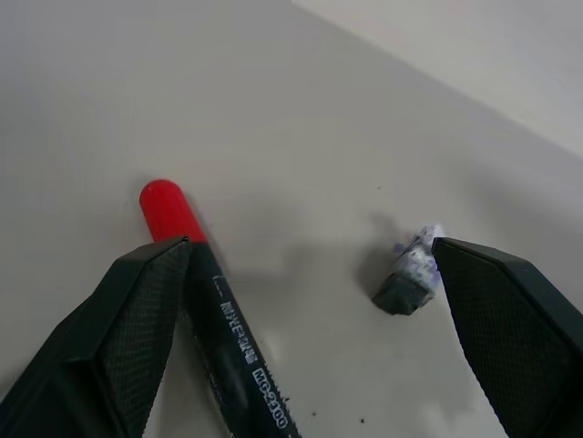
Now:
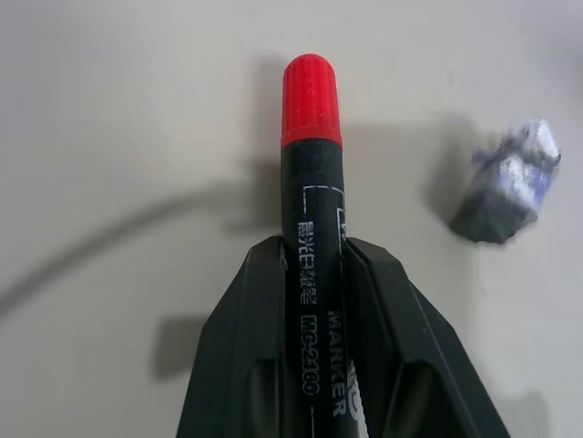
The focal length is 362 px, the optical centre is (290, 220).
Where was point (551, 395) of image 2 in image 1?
out of view
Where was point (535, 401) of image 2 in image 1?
out of view
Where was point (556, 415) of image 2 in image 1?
out of view
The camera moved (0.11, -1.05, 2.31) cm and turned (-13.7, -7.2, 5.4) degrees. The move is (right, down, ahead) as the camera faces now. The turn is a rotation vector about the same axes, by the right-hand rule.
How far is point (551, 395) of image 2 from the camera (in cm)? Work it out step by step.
In image 1: out of view, so can't triangulate
Depth ≈ 10.6 cm
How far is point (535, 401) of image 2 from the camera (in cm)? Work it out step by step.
In image 1: out of view, so can't triangulate
Depth ≈ 10.5 cm
